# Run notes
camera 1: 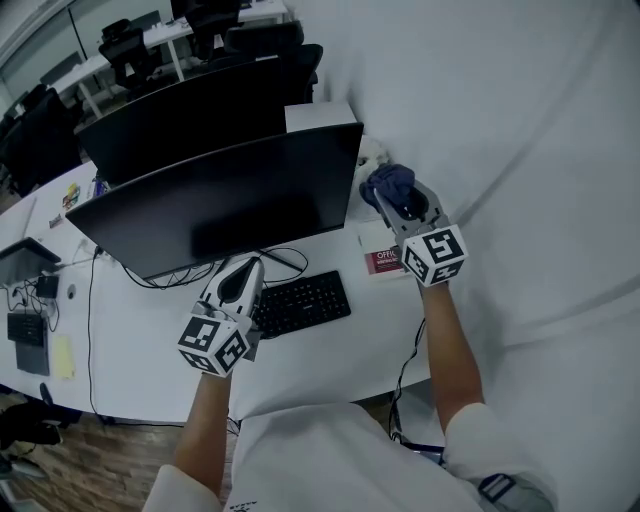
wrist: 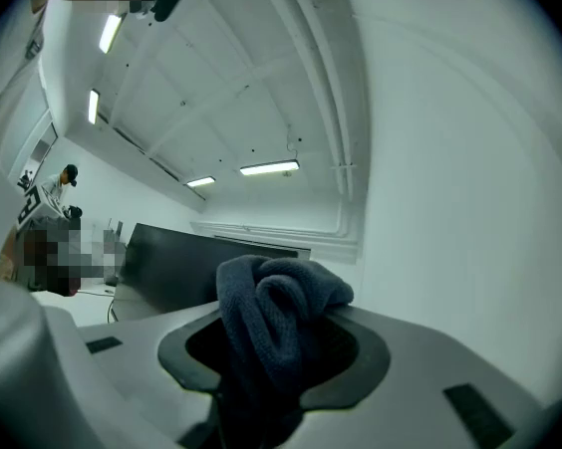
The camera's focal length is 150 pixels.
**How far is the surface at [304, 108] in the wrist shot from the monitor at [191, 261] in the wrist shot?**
Roughly 2.56 metres.

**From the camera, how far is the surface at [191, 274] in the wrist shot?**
Roughly 0.22 metres.

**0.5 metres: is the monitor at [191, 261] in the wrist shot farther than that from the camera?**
No.

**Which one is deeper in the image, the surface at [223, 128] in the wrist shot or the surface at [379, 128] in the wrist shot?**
The surface at [223, 128] in the wrist shot.

